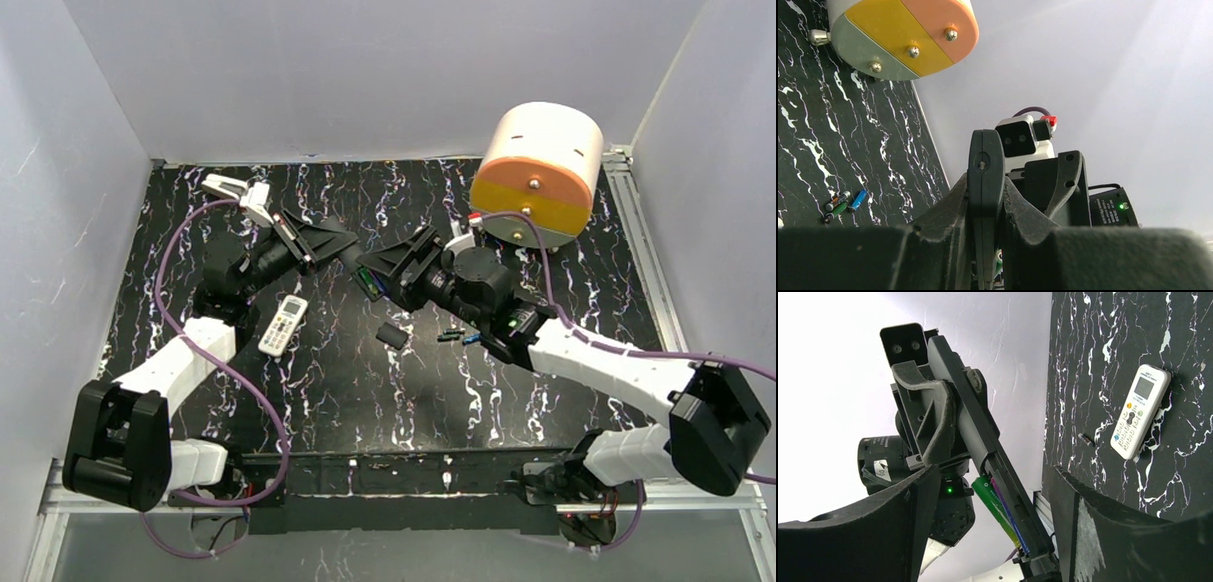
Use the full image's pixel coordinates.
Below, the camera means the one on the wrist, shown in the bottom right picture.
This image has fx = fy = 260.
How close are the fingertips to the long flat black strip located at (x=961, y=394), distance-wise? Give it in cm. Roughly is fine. 5 cm
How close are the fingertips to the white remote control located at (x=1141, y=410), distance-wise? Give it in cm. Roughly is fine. 28 cm
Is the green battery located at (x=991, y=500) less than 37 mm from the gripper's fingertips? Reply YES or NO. YES
